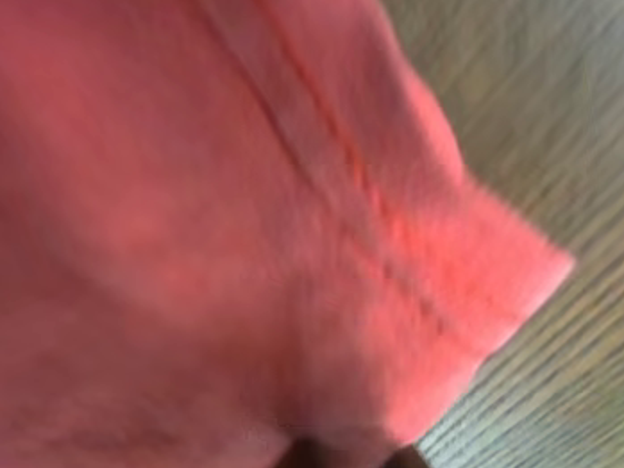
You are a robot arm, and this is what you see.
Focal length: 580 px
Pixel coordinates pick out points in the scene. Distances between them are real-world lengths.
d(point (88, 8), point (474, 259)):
5.3 cm
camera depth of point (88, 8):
6.3 cm
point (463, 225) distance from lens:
7.2 cm
